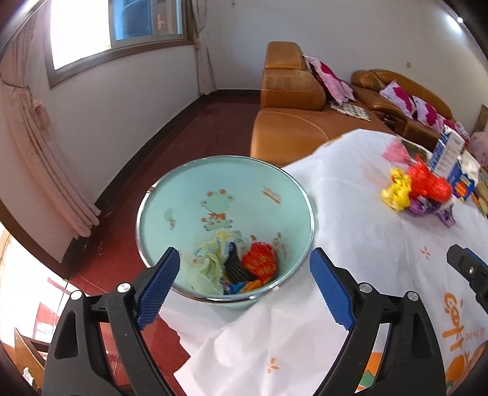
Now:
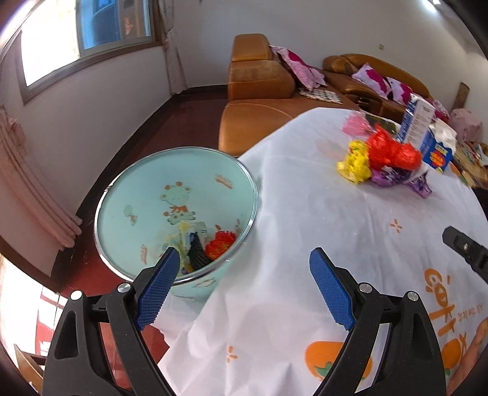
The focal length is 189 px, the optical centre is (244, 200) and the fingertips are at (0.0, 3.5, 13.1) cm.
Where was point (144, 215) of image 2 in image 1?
[183, 220]
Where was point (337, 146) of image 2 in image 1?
[379, 171]
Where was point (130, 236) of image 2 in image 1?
[168, 240]
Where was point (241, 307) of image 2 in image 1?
[291, 322]
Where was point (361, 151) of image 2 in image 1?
[404, 182]
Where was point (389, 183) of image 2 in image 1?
[422, 212]
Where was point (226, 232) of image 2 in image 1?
[263, 243]
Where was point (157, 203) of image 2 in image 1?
[196, 209]
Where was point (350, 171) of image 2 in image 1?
[394, 200]
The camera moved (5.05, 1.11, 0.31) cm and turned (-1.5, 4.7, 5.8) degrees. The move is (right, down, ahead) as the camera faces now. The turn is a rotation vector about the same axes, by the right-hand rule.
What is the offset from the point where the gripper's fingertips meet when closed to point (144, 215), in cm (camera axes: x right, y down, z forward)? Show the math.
Same point in image 1: (183, 220)
Lens distortion: too large to triangulate
Depth ≈ 30.6 cm
Right of the camera ≈ -18.1 cm
Down from the camera ≈ 2.8 cm
Offset = (right, down, depth) − fingertips = (-18.1, 2.8, 30.6) − (0.0, 3.5, 13.1) = (-18.1, -0.7, 17.5) cm
Would the fingertips close on that exact spot? no
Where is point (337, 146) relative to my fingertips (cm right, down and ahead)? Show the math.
Same point in image 1: (379, 171)
Lens distortion: too large to triangulate
Depth ≈ 27.0 cm
Right of the camera ≈ 15.1 cm
Down from the camera ≈ -8.8 cm
Offset = (right, down, depth) − fingertips = (15.1, -8.8, 27.0) − (0.0, 3.5, 13.1) = (15.1, -12.3, 13.9) cm
Would the fingertips close on that exact spot? no
